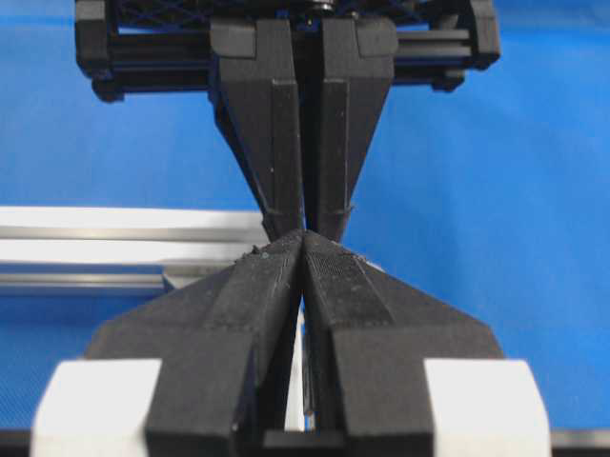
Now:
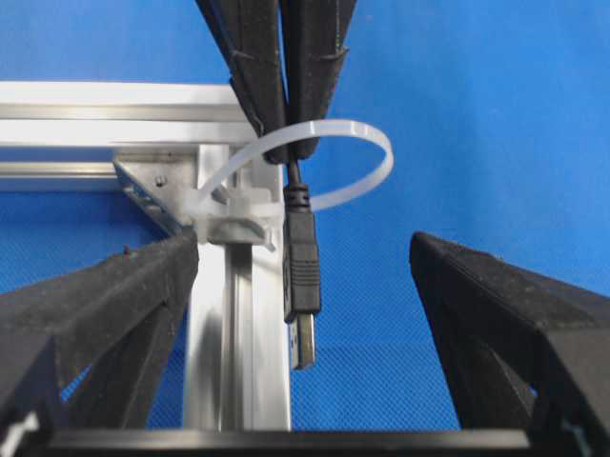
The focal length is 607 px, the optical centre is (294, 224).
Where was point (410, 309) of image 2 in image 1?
hidden
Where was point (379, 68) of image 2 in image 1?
[377, 189]
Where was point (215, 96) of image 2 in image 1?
[243, 221]
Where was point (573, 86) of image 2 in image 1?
[541, 205]
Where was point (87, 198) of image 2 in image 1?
[133, 302]
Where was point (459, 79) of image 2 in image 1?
[445, 199]
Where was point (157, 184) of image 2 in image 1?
hidden
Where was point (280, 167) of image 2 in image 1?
hidden
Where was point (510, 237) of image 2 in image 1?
hidden
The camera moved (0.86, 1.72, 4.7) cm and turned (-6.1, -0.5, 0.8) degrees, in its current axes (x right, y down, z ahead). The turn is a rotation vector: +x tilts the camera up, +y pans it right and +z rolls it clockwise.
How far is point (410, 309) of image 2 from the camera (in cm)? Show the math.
In image 1: hidden, so can't triangulate
Depth: about 21.5 cm
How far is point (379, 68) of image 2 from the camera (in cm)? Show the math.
In image 1: (377, 189)
Lens distortion: small
With the camera's turn undone = (377, 189) rotated by (6.1, 0.5, -0.8) degrees = (382, 122)
Disparity in y = 122 - 68 = 54 px
Pixels from centre = 122 - 224 = -102 px
Depth = (focal length * move down - pixels from centre * move ahead) / disparity = (607 * 1.72 - (-102) * 4.7) / 54 = (1044.04 - (-479.4)) / 54 = 1523.44 / 54 = 28.2 cm
